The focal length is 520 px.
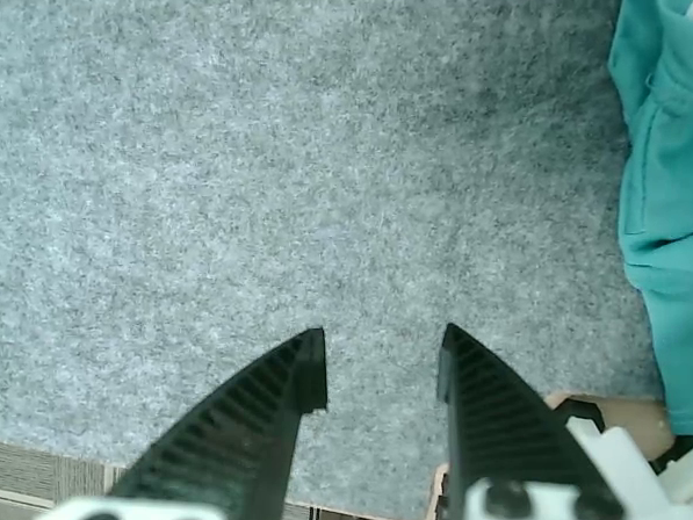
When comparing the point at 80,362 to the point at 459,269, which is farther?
the point at 80,362

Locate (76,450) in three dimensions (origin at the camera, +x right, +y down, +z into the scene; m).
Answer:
(-0.137, 0.097, 0.269)

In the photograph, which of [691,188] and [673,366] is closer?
[691,188]

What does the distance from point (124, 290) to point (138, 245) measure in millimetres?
24

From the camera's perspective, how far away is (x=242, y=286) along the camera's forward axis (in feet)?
0.757

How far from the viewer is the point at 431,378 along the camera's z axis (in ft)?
0.768

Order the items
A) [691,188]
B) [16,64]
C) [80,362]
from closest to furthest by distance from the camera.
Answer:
[691,188], [16,64], [80,362]

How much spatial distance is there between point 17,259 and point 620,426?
281mm

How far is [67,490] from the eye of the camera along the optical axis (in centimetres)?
110.7

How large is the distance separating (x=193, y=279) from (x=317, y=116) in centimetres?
9.0

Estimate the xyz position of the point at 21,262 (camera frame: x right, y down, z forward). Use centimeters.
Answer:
(-14.7, 0.1, 24.0)

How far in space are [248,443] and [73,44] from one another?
187 millimetres

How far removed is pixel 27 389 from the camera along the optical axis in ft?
0.853

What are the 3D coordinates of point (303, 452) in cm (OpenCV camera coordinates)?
(-2.1, 9.3, 25.4)

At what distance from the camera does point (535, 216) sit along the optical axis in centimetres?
20.6

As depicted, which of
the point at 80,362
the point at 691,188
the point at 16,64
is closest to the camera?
the point at 691,188

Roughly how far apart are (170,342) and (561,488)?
0.199 meters

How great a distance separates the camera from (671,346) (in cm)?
21.3

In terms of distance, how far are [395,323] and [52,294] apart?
0.157m

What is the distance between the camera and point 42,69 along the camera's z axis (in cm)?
21.2

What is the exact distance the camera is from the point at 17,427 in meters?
0.267

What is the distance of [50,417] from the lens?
26.4 centimetres
